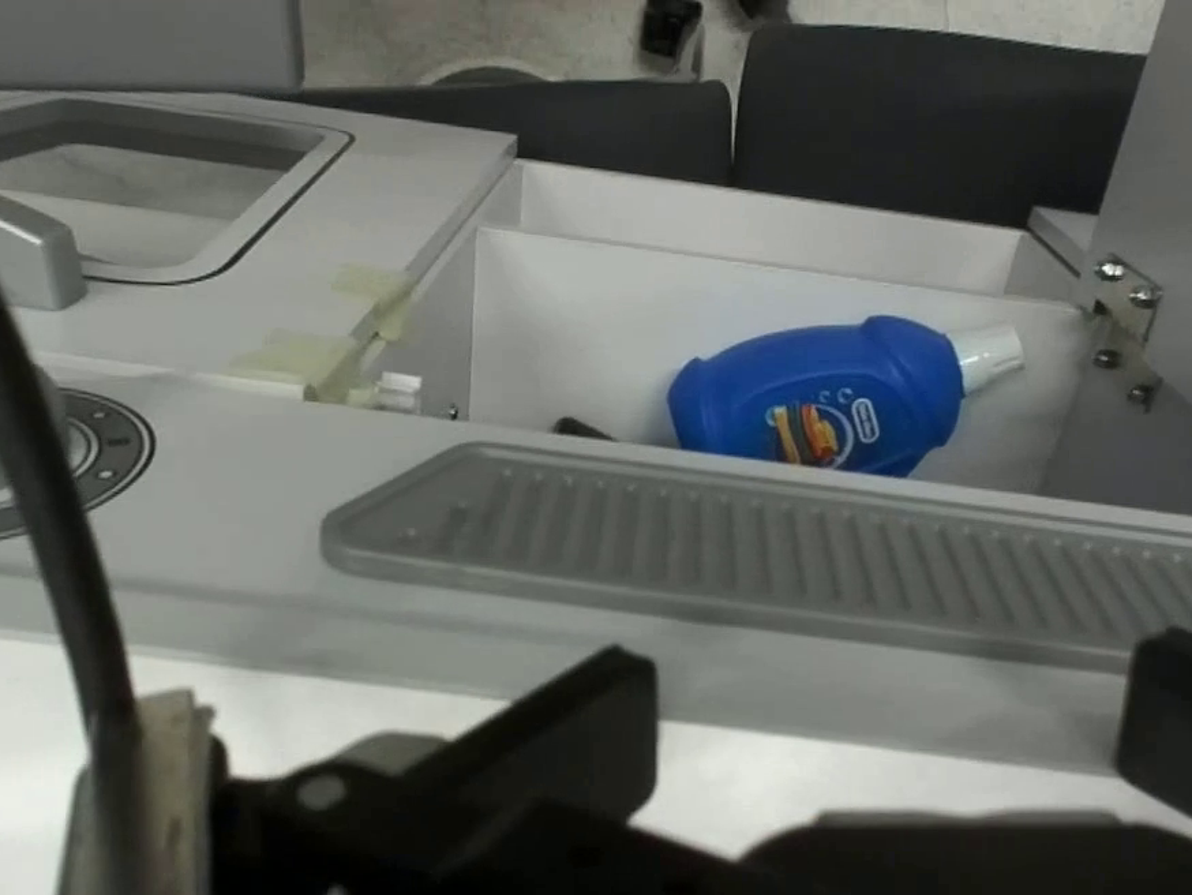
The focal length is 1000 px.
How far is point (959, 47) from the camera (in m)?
0.518
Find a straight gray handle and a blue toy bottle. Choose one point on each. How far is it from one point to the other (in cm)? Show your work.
Straight gray handle: at (25, 240), depth: about 23.2 cm
Blue toy bottle: at (824, 397), depth: about 35.7 cm
Gap in the image plane: about 20.5 cm
Depth gap = 35.7 - 23.2 = 12.5 cm
Distance = sqrt(gap in the image plane^2 + depth gap^2) = sqrt(20.5^2 + 12.5^2) = 24.0 cm
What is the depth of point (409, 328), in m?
0.297
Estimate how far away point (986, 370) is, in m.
0.375
